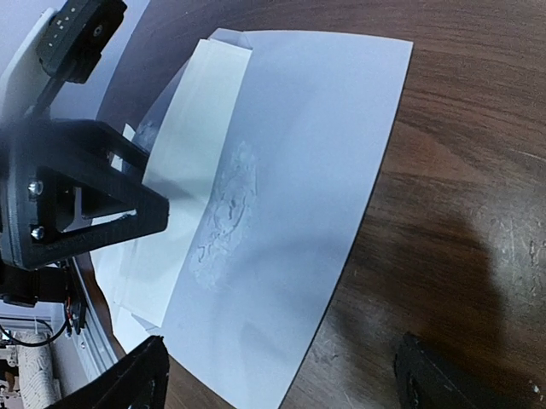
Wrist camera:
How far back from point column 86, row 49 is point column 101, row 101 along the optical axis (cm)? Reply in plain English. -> The distance from the camera to point column 101, row 101 minus the distance to point column 86, row 49 comes out to 36.8 centimeters.
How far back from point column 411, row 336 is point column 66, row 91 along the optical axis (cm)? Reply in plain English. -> The distance from the camera to point column 66, row 91 minus the distance to point column 411, row 336 comes out to 36.7 centimeters.
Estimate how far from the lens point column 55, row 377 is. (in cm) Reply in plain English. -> Point column 55, row 377 sits 47.7 centimeters from the camera.
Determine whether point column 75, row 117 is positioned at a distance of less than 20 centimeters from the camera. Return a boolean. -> False
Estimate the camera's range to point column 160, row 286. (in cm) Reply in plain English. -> The estimated depth of point column 160, row 286 from the camera is 19.2 centimeters.
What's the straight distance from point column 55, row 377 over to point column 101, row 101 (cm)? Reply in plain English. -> Taking depth into account, point column 55, row 377 and point column 101, row 101 are 66.4 centimeters apart.
